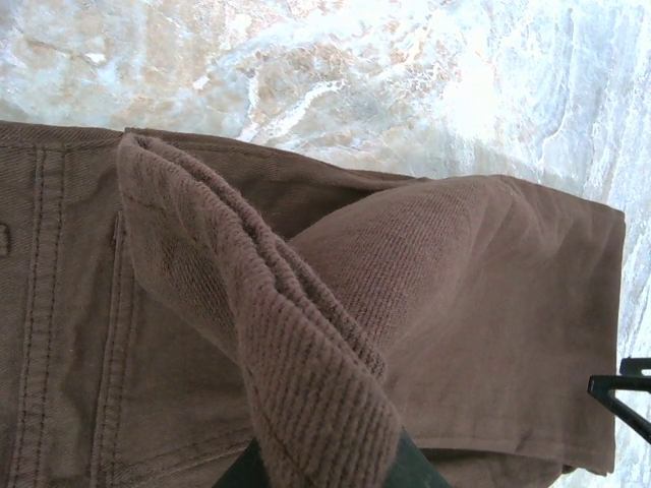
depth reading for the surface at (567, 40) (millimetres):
384
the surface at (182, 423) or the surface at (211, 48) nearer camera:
surface at (182, 423)
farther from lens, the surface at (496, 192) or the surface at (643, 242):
surface at (643, 242)
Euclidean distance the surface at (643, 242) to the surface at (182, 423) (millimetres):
486
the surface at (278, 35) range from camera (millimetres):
254
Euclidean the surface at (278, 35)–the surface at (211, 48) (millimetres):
46
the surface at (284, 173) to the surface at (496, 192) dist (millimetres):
128
